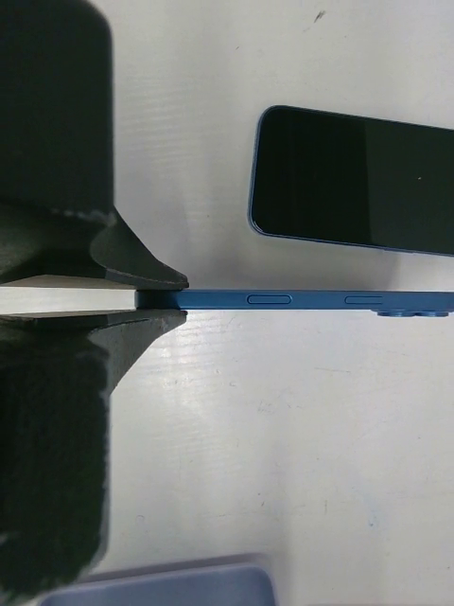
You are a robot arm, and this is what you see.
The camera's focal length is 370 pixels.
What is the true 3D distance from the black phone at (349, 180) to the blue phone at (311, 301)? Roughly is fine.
around 0.10 m
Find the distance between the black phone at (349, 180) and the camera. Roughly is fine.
around 0.20 m
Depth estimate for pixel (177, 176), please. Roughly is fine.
around 0.20 m
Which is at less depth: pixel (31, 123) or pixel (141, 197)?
pixel (31, 123)
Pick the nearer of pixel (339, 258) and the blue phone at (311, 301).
the blue phone at (311, 301)
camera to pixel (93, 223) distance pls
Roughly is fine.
around 0.04 m
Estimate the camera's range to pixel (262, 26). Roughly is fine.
around 0.19 m
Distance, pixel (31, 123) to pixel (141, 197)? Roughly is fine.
around 0.17 m
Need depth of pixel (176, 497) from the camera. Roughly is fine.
around 0.22 m
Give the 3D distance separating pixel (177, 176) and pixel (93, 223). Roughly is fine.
around 0.17 m
